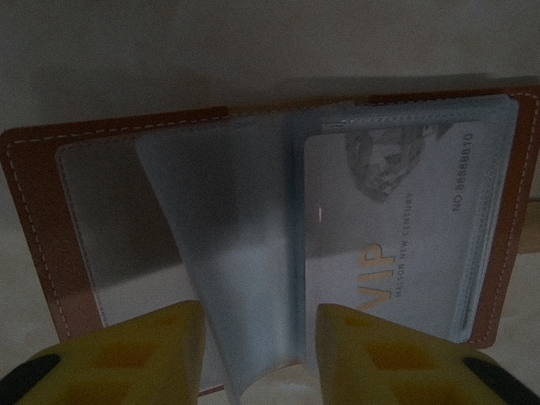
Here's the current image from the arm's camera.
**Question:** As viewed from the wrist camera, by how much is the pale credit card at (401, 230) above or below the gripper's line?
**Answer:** 0.010 metres up.

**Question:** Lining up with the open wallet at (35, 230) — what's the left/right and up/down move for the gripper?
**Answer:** 0.060 metres left / 0.020 metres up.

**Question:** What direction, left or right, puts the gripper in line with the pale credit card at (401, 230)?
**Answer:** Right.

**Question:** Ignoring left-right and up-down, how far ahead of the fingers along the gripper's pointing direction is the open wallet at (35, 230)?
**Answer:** 0.011 metres.

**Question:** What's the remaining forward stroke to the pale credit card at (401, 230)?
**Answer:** 0.027 metres.

